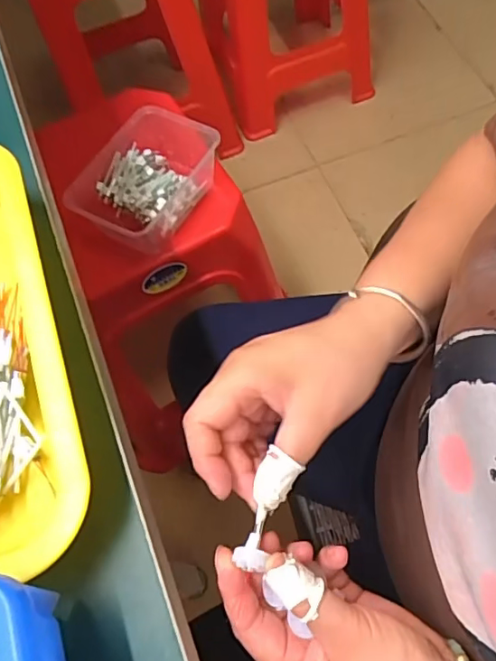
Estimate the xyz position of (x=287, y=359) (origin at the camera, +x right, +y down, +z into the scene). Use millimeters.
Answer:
(22, 16, 286)

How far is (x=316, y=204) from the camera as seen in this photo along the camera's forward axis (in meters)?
1.244

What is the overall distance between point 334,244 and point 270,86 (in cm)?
42.4

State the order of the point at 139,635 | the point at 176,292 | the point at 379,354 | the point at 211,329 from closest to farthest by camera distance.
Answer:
the point at 139,635
the point at 379,354
the point at 211,329
the point at 176,292

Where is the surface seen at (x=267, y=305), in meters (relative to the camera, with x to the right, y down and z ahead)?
(0.024, -0.026, 0.599)

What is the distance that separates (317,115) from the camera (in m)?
1.318

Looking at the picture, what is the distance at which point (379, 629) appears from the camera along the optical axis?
259mm

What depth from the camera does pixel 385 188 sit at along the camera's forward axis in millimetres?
1255

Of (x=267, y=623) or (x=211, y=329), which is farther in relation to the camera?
(x=211, y=329)

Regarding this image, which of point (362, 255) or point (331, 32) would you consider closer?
point (362, 255)

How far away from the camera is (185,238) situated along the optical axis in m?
0.670

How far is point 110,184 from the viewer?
0.673 m

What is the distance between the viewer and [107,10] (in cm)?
141.2

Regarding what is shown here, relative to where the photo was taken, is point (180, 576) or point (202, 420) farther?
point (180, 576)

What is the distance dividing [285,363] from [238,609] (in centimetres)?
13.3

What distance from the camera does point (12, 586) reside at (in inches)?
7.90

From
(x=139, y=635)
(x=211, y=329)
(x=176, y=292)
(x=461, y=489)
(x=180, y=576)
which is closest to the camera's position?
(x=139, y=635)

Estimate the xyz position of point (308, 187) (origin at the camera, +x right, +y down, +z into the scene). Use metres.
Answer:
(0.145, -0.329, 1.273)

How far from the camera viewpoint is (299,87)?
4.393 ft

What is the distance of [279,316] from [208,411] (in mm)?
320

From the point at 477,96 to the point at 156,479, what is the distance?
1.169 metres

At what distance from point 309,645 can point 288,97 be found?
132.3cm

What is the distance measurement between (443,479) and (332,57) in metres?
1.204
